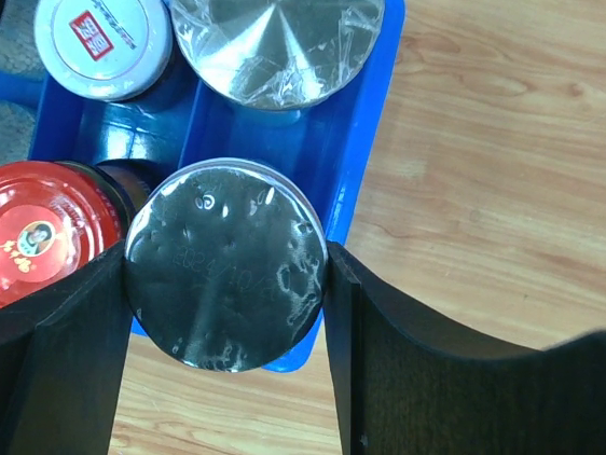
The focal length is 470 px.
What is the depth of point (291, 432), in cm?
32.7
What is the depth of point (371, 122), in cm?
22.6
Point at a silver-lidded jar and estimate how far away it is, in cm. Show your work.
Pixel: (224, 242)
Opposite edges: (222, 371), (230, 159)
Size in pixels = √((230 - 222)² + (371 - 159)²) = 212 px
Real size ≈ 5.8 cm
Depth = focal length × real size / size in pixels = 470 × 5.8 / 212 = 12.9 cm
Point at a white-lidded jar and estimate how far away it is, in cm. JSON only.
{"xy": [101, 24], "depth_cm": 20.7}
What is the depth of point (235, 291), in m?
0.12
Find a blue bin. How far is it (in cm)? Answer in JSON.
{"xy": [88, 131], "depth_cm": 31.0}
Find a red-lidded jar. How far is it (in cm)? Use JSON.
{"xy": [38, 222], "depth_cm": 17.5}
